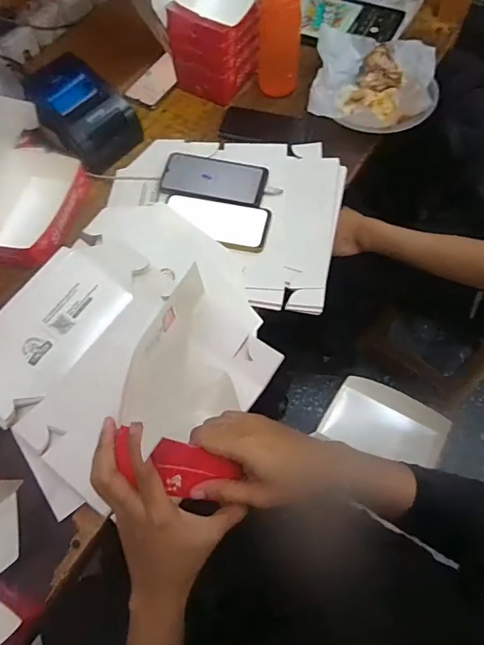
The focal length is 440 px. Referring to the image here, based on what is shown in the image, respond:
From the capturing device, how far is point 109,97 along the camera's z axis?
74.7cm

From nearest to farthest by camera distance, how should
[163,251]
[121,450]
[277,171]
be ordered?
[121,450]
[163,251]
[277,171]

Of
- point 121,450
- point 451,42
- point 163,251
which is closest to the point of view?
point 121,450

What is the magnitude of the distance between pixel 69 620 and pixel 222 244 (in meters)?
0.887

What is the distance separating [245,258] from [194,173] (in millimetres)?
186

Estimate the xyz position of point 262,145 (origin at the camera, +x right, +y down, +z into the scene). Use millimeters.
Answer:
(35, -300, 748)

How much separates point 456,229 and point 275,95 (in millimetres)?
458

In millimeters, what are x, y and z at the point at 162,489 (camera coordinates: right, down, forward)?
(-63, 132, 347)

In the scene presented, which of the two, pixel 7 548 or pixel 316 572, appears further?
pixel 316 572

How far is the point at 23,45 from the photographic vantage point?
86.8 centimetres

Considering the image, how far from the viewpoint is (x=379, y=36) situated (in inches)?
34.18

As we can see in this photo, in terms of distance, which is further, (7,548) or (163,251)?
(163,251)

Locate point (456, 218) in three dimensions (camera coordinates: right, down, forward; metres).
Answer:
(0.444, -0.216, 0.913)

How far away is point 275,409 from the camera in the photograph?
128.4 centimetres

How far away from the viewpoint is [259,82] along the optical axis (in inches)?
31.96

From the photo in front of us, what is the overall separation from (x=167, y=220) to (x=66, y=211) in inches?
6.30

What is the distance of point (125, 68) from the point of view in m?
0.884

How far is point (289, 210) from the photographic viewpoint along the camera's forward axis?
0.697 meters

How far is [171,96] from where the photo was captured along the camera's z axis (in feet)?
2.711

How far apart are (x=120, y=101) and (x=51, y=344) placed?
17.18 inches

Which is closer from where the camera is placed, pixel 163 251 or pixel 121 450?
pixel 121 450

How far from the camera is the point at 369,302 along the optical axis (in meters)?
1.386

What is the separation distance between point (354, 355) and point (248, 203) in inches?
25.08
